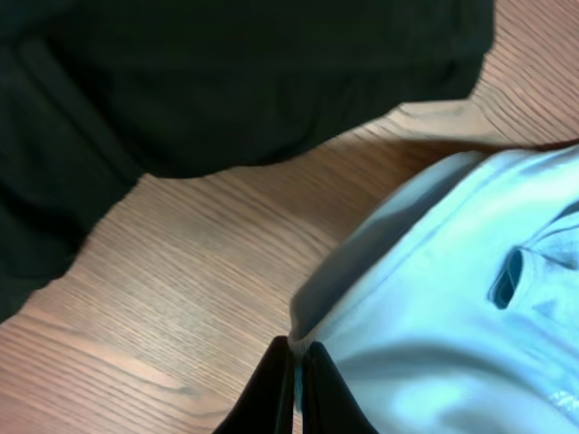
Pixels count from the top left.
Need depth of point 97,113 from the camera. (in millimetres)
About 213mm
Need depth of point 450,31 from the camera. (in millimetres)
About 225mm
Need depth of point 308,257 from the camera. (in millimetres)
About 281mm
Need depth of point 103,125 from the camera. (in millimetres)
About 215mm
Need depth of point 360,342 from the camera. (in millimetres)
About 208mm
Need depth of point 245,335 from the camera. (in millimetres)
About 297mm
